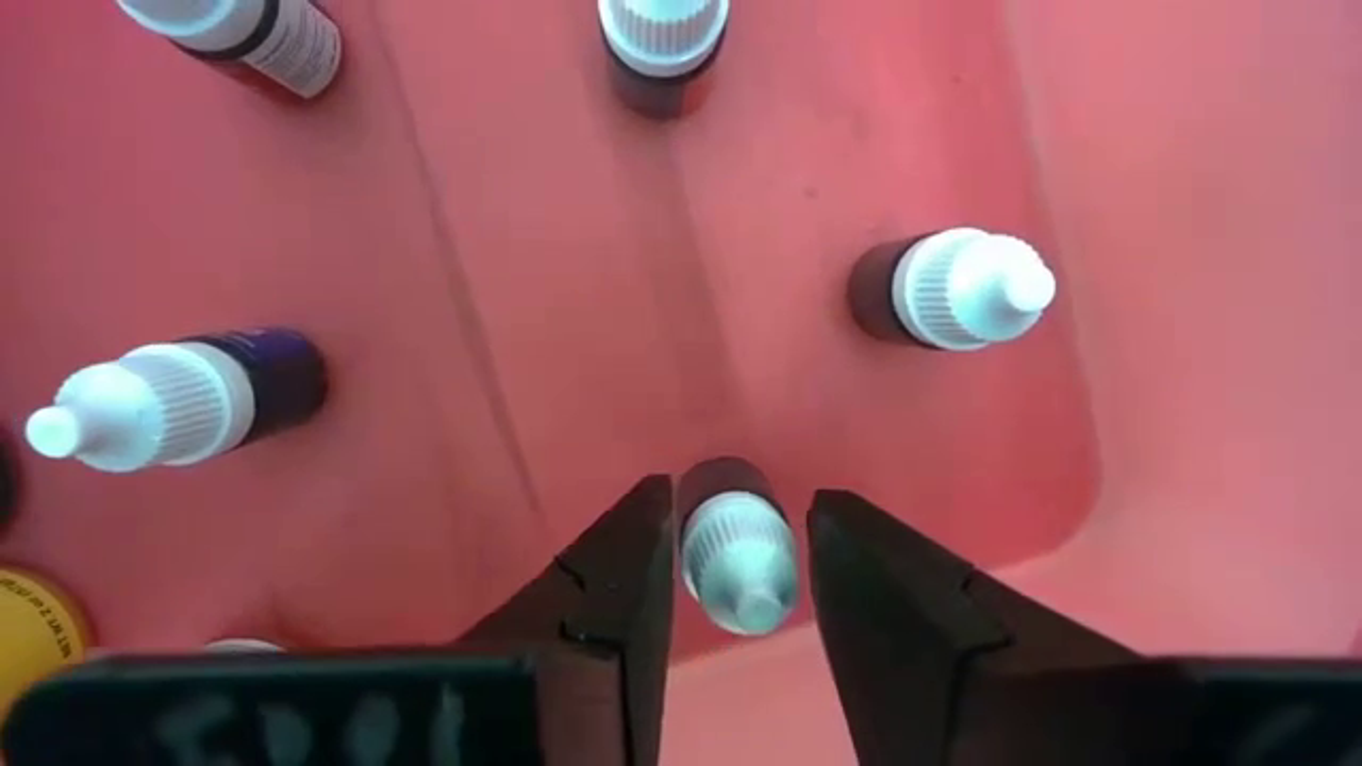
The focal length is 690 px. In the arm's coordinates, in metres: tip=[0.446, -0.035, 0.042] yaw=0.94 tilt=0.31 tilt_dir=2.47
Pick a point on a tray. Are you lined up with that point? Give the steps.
Tray: pixel (1192, 256)
Spot straight below the gripper: (750, 509)
Error right in the picture ≈ 0.090 m
Error up in the picture ≈ 0.043 m
Picture right, in the arm's axes = (cos(yaw), sin(yaw)) = (cos(0.94), sin(0.94)) = (0.590, 0.808)
Picture up, in the arm's axes = (-sin(yaw), cos(yaw)) = (-0.808, 0.590)
Move = error right × picture right + error up × picture up = 0.090 × (0.590, 0.808) + 0.043 × (-0.808, 0.590) = (0.018, 0.098) m
Goal = tip + move = (0.446, -0.035) + (0.018, 0.098) = (0.464, 0.063) m
Distance to move = √(0.018² + 0.098²) = 0.100 m
Lined up (within 0.02 m)? 0.100 ≥ 0.02, so no
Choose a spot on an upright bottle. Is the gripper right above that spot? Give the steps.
Upright bottle: pixel (739, 558)
Spot straight below the gripper: (750, 509)
Error right in the picture ≈ -0.003 m
Error up in the picture ≈ -0.002 m
Picture right, in the arm's axes = (cos(yaw), sin(yaw)) = (cos(0.94), sin(0.94)) = (0.590, 0.808)
Picture up, in the arm's axes = (-sin(yaw), cos(yaw)) = (-0.808, 0.590)
Move = error right × picture right + error up × picture up = -0.003 × (0.590, 0.808) + (-0.002) × (-0.808, 0.590) = (0.000, -0.004) m
Goal = tip + move = (0.446, -0.035) + (0.000, -0.004) = (0.446, -0.039) m
Distance to move = √(0.000² + (-0.004)²) = 0.004 m
Lined up (within 0.02 m)? 0.004 < 0.02, so yes
